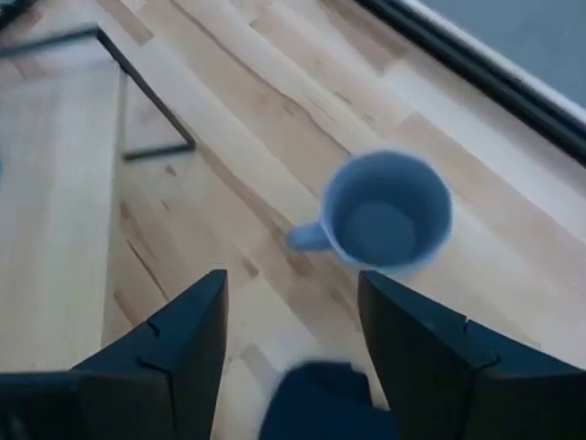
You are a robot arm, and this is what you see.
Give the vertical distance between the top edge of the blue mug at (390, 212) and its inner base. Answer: 88 millimetres
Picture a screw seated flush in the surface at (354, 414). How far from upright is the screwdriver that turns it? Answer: 12 degrees
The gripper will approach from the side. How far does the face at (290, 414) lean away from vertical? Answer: 70 degrees
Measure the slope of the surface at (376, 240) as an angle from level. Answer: 8 degrees
